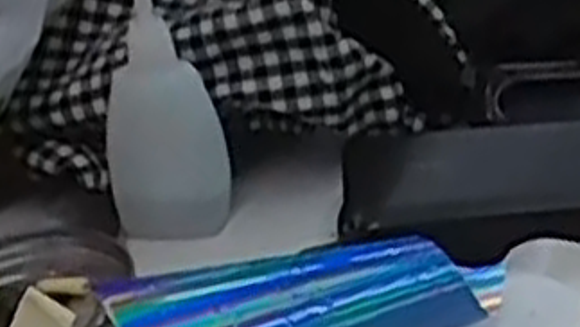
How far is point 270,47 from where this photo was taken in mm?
480

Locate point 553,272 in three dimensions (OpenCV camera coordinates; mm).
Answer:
(89, 37, 416)

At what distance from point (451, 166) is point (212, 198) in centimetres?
9.2

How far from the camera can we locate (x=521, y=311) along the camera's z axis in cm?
39.5

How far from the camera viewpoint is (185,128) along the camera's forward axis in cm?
47.2

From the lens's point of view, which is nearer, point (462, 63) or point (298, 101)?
point (298, 101)

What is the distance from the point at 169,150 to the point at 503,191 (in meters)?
0.125

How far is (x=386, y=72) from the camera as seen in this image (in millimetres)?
500

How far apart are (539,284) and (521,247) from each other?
0.029m

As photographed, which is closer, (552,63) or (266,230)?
(266,230)

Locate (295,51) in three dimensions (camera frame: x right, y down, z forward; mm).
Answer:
(2, -43, 479)

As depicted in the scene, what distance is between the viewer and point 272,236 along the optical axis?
0.478m

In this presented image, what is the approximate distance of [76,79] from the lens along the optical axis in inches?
19.83

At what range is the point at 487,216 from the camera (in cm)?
44.2

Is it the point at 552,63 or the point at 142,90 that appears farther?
the point at 552,63

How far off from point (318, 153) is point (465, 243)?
0.279 ft

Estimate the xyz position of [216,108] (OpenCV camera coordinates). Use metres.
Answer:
(-0.027, -0.021, 0.477)

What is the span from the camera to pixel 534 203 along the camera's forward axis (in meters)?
0.442

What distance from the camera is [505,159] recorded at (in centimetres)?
46.7

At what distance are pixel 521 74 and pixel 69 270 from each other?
0.716 ft

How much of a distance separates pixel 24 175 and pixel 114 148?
0.195ft
